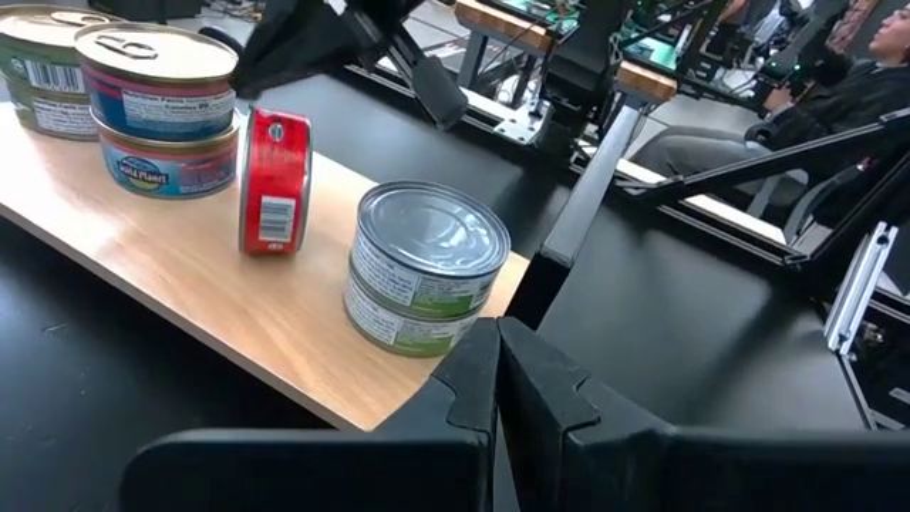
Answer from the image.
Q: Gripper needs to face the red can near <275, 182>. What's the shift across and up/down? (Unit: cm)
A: Left: 10.6 centimetres, then up: 1.1 centimetres
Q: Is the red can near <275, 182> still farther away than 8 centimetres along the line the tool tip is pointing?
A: Yes
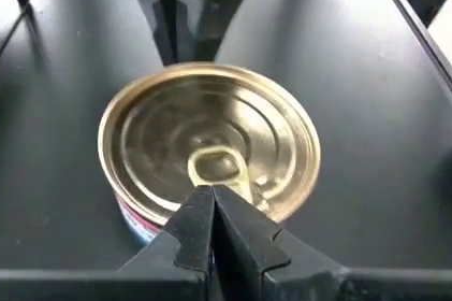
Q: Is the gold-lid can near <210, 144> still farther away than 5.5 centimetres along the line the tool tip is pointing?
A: No
